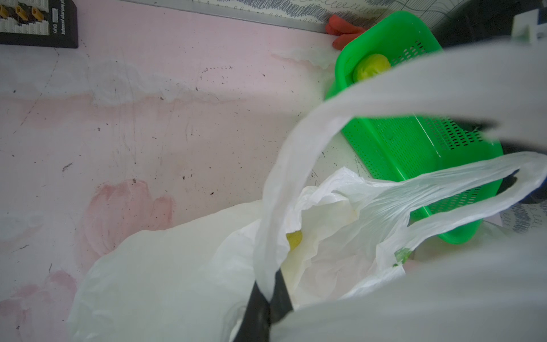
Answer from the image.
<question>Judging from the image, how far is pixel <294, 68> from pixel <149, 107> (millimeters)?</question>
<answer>Estimated: 276 millimeters.</answer>
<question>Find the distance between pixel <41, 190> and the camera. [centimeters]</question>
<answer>Depth: 25.1 centimeters.</answer>
